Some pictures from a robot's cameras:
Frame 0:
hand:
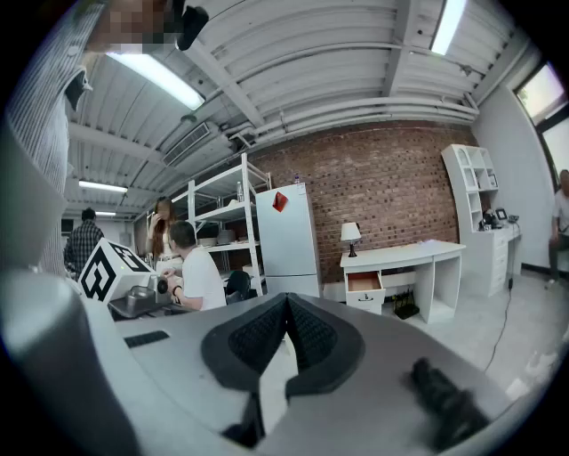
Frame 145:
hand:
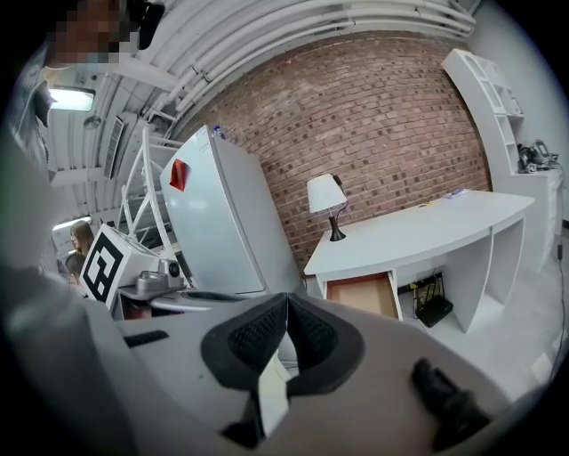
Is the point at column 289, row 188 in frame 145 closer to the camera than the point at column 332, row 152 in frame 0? Yes.
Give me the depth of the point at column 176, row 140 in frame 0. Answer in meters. 1.75 m.
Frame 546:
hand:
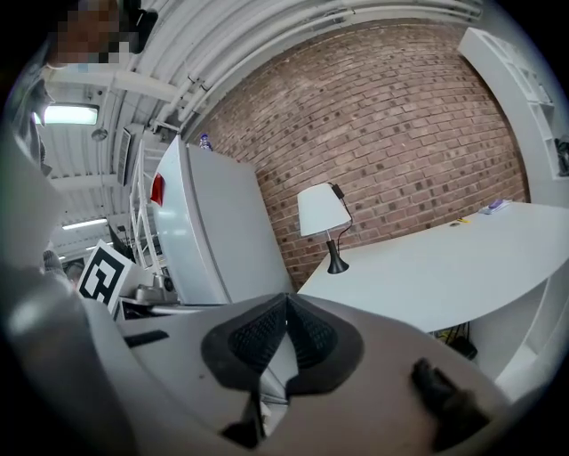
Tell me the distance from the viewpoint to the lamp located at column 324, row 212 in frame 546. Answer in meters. 0.47 m.
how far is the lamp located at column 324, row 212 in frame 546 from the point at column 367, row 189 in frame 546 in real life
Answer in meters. 0.44 m.
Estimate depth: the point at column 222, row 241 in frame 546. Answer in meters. 0.54 m.
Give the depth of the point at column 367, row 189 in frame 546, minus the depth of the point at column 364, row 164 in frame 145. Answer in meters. -0.16 m.
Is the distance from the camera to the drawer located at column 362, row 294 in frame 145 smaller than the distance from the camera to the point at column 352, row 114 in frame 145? Yes.
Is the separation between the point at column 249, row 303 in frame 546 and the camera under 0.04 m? No.
